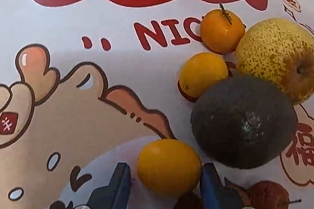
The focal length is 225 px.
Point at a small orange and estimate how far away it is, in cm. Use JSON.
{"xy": [168, 167], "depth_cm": 10.6}
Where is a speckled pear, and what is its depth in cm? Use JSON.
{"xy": [279, 59], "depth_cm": 12.7}
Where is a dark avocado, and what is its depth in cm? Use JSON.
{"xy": [242, 122], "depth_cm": 10.7}
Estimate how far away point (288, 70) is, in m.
0.129
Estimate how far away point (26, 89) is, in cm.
13.2
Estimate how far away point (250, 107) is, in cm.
10.9
